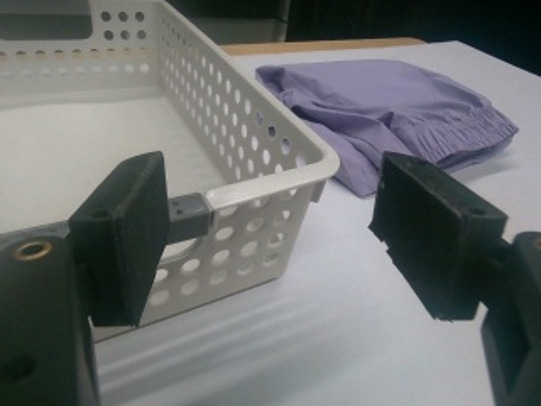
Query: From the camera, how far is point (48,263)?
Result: about 0.067 m
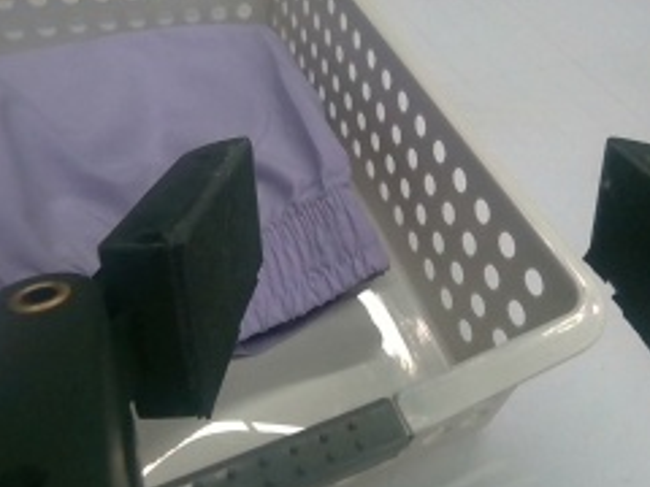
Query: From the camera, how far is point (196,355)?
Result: about 0.082 m
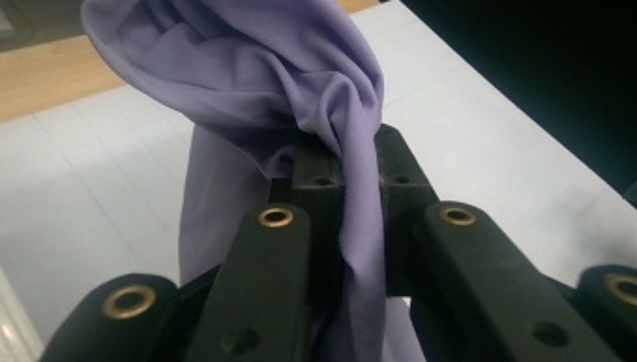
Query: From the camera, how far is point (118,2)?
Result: about 0.105 m
